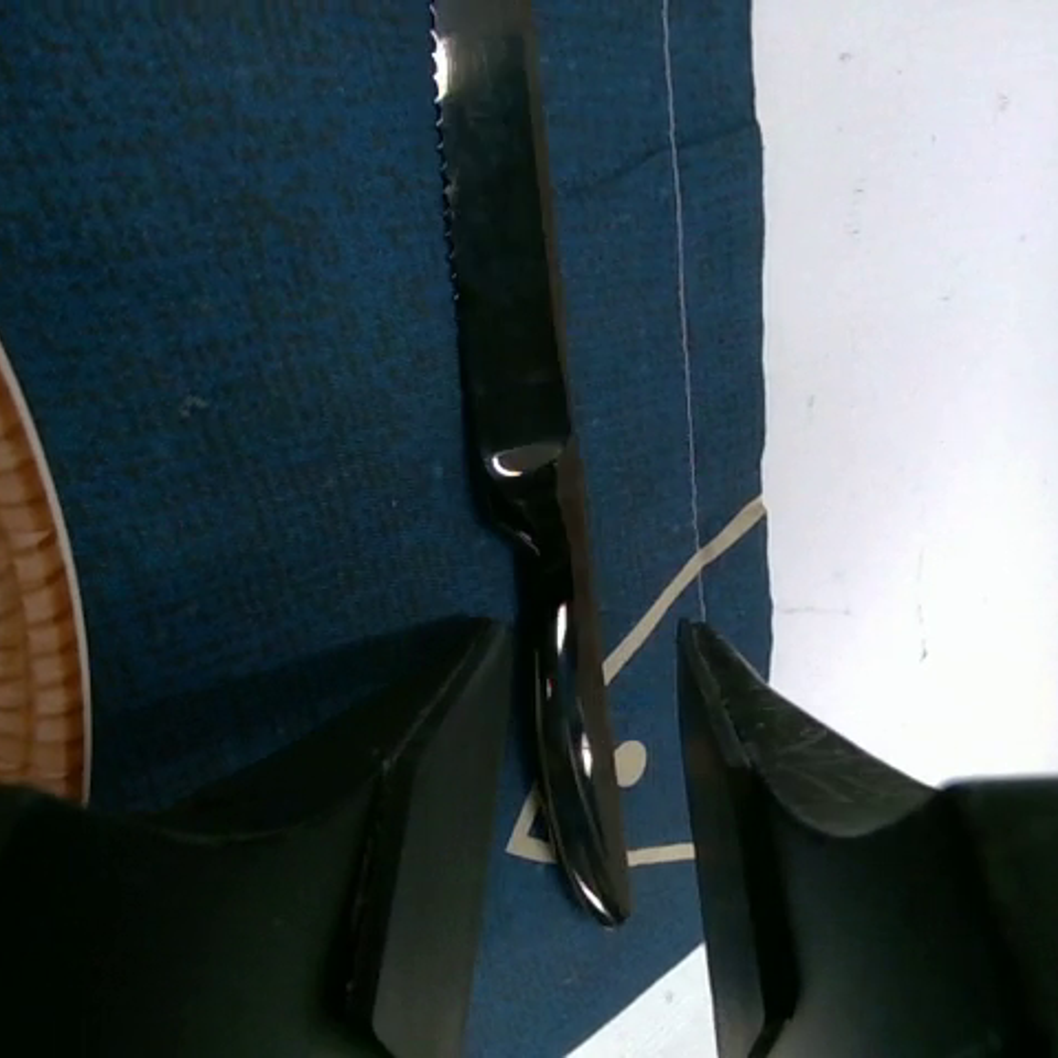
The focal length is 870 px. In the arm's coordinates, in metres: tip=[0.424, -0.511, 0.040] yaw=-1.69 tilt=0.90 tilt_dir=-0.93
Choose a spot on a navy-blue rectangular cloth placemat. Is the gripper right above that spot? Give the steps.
Navy-blue rectangular cloth placemat: pixel (186, 203)
Where the gripper would land: (559, 620)
Offset right in the image ~ -0.053 m
Offset up in the image ~ 0.069 m
Image right, in the arm's axes = (cos(yaw), sin(yaw)) = (cos(-1.69), sin(-1.69)) = (-0.119, -0.993)
Image up, in the arm's axes = (-sin(yaw), cos(yaw)) = (0.993, -0.119)
Move = offset right * image right + offset up * image up = -0.053 * (-0.119, -0.993) + 0.069 * (0.993, -0.119) = (0.075, 0.044) m
New position = tip + move = (0.424, -0.511) + (0.075, 0.044) = (0.499, -0.467) m
Distance to move = sqrt(0.075**2 + 0.044**2) = 0.087 m
Lined up (within 0.02 m)? 0.087 >= 0.02, so no
